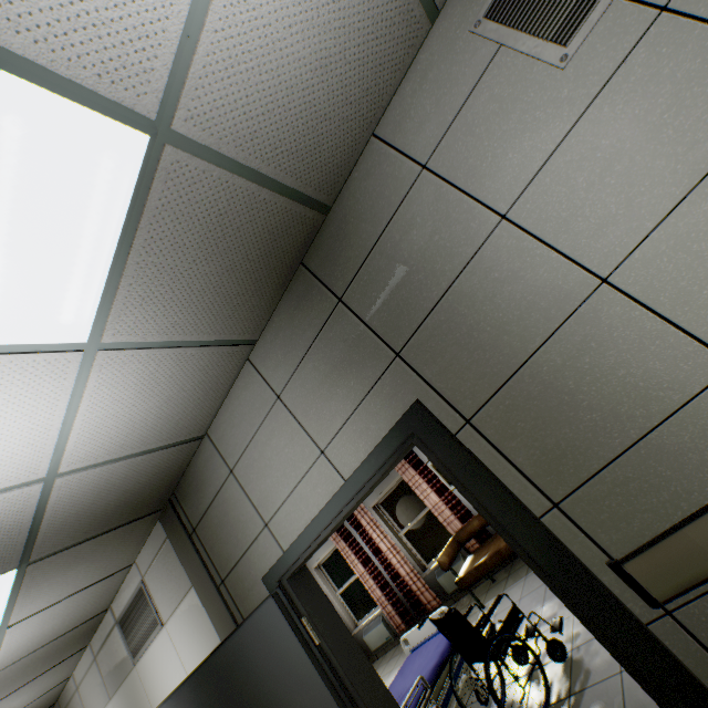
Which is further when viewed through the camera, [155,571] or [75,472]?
[155,571]

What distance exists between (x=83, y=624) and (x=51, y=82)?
5.17 m

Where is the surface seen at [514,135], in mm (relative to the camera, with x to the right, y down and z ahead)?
(696, -945, 1531)

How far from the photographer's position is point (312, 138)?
1.67 metres

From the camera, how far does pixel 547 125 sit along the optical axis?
146cm

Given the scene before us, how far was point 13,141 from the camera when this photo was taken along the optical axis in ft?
3.37

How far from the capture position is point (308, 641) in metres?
2.30

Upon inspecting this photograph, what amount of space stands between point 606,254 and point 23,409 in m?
2.60

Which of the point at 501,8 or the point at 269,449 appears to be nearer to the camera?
the point at 501,8

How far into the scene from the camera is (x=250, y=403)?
2564 millimetres

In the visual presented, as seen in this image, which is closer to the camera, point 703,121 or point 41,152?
point 41,152

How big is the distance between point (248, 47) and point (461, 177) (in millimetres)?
1005

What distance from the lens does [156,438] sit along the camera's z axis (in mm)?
2459

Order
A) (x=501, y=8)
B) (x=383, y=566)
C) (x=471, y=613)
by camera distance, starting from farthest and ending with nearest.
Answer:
1. (x=383, y=566)
2. (x=471, y=613)
3. (x=501, y=8)

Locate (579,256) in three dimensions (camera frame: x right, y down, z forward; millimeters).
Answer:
(907, -395, 1427)

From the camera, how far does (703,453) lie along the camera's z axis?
4.12 ft

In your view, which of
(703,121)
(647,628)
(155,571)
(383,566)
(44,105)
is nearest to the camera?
(44,105)

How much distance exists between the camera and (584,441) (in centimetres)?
145

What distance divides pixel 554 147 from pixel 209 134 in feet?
4.53

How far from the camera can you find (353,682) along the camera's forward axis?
219 centimetres

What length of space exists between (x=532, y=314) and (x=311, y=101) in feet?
4.38

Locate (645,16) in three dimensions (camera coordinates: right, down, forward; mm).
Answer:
(1053, -1221, 1279)

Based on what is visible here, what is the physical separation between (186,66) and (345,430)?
1.77 metres
